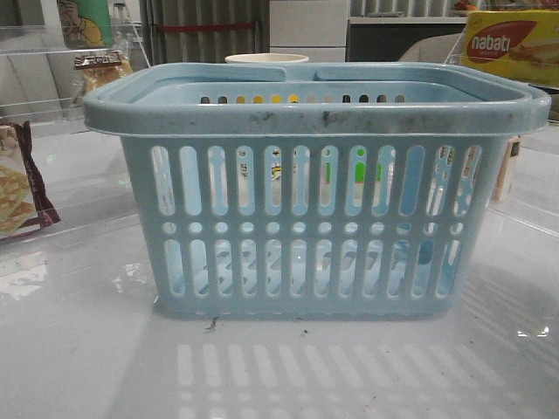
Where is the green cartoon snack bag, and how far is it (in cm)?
(85, 24), 58.9 cm
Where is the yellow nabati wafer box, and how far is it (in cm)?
(522, 45), 58.1 cm
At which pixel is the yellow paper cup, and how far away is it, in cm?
(240, 58), 66.5 cm
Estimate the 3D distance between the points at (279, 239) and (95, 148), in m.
0.62
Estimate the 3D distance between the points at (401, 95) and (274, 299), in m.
0.26
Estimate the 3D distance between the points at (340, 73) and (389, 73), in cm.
5.3
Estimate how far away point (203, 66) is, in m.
0.46
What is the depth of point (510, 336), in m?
0.34
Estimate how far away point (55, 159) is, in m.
0.76
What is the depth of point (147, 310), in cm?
37.3
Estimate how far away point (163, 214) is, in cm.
31.1
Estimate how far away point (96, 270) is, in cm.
43.1
